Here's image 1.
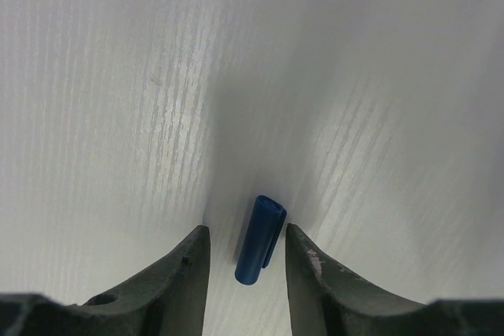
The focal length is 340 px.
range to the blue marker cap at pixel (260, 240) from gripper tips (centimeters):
0.9
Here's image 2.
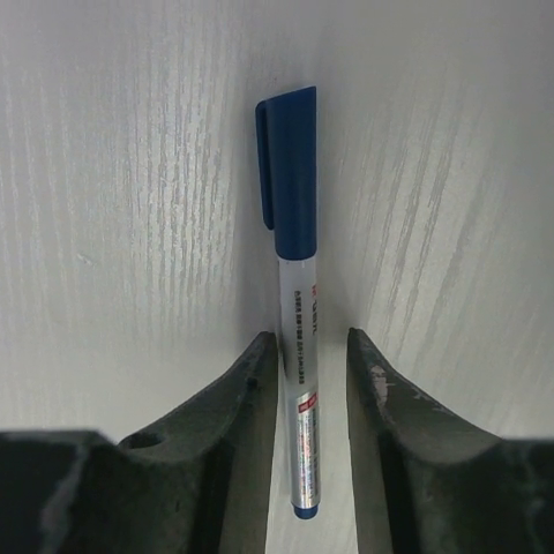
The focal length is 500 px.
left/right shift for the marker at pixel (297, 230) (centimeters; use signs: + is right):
-0.3
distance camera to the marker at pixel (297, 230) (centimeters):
12.7
